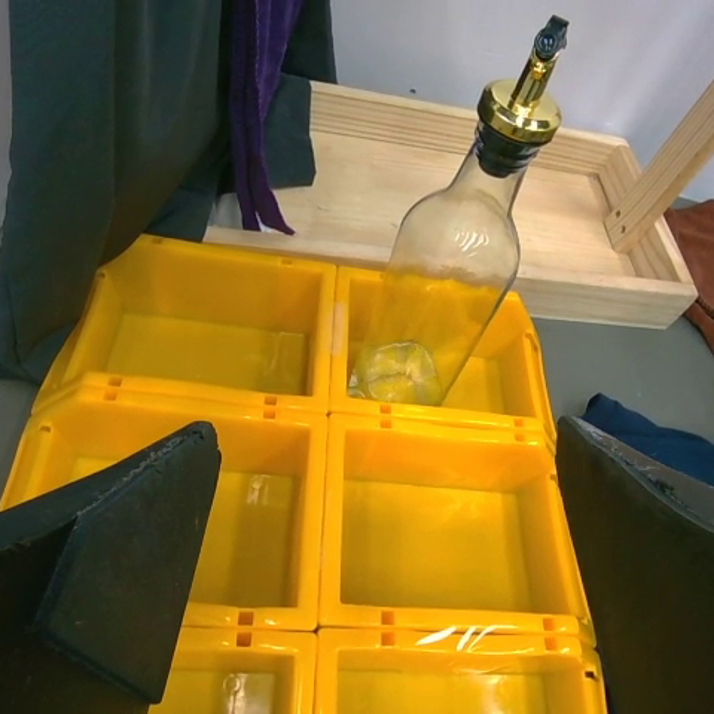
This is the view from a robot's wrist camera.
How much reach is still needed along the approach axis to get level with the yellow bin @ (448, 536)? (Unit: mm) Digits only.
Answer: 84
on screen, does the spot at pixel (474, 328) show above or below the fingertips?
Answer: above
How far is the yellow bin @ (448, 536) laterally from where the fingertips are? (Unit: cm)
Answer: right 4.5
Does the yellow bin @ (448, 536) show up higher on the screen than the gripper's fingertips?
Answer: no
